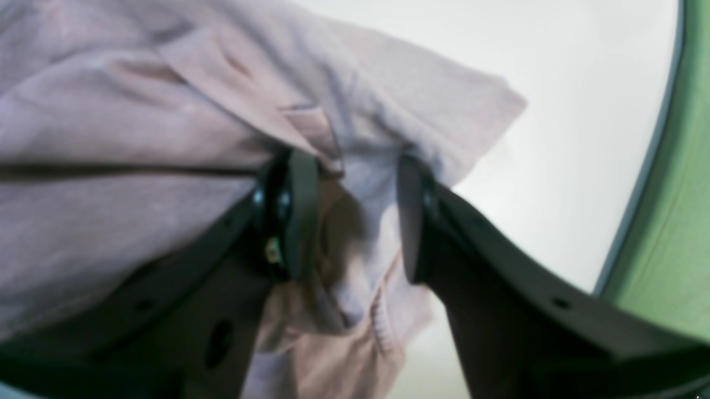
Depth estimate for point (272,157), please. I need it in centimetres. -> Approximately 9.6 cm.
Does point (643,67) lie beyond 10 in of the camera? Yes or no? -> no
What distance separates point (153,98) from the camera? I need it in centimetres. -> Estimated at 8.6 cm.
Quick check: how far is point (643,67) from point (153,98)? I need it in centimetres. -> About 20.1 cm apart.
